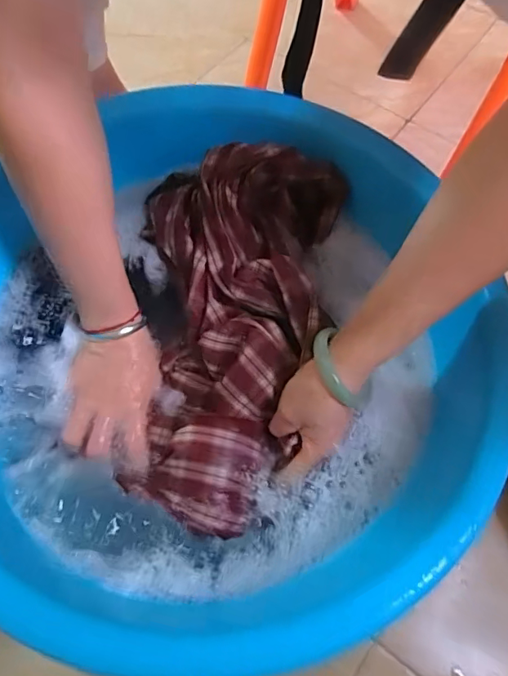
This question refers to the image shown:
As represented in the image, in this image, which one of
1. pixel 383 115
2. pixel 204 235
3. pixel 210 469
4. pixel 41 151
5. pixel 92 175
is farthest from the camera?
pixel 383 115

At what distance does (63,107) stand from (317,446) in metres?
0.31

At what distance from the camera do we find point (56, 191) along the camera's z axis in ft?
1.07

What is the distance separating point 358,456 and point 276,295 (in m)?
0.16

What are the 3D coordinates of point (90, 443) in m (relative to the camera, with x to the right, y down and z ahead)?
(-0.152, 0.098, 0.434)

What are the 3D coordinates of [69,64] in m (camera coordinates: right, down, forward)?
(-0.115, -0.170, 0.291)

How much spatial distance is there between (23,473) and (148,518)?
0.398ft

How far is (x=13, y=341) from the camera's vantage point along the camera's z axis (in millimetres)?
443

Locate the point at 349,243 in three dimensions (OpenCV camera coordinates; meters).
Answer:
(0.099, -0.098, 0.504)

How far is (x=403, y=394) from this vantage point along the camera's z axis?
438 millimetres

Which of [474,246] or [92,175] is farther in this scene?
[92,175]

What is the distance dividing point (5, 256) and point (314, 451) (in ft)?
1.14

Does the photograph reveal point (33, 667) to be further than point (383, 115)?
No

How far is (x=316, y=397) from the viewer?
38.5cm

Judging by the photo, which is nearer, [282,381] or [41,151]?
[41,151]

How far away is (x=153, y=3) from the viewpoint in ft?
2.83

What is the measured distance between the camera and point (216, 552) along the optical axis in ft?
1.23

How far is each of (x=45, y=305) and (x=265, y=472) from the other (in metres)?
0.27

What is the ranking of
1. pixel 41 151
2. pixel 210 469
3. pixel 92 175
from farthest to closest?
pixel 210 469
pixel 92 175
pixel 41 151

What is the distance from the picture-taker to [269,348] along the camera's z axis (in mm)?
419

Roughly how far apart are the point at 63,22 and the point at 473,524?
0.40 metres

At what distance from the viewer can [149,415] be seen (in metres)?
0.46

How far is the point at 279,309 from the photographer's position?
43.8 centimetres
